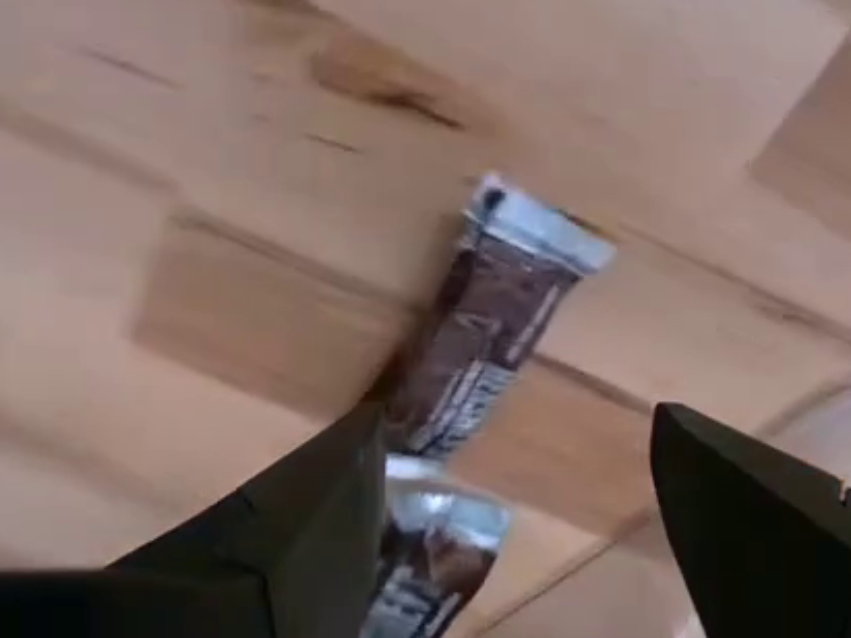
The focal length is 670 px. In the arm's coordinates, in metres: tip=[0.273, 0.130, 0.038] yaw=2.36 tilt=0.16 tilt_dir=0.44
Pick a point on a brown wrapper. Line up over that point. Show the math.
Brown wrapper: at (526, 253)
Spot straight below the gripper: (524, 304)
Gap right in the image ≈ 0.000 m
Gap up in the image ≈ 0.011 m
Image right, in the arm's axes = (cos(yaw), sin(yaw)) = (cos(2.36), sin(2.36)) = (-0.710, 0.704)
Image up, in the arm's axes = (-sin(yaw), cos(yaw)) = (-0.704, -0.710)
Move = gap right × image right + gap up × image up = 0.000 × (-0.710, 0.704) + 0.011 × (-0.704, -0.710) = (-0.008, -0.008) m
New position = tip + move = (0.273, 0.130) + (-0.008, -0.008) = (0.265, 0.122) m
Length of the move = √((-0.008)² + (-0.008)²) = 0.011 m
Lined up already (within 0.02 m)? 0.011 < 0.02, so yes
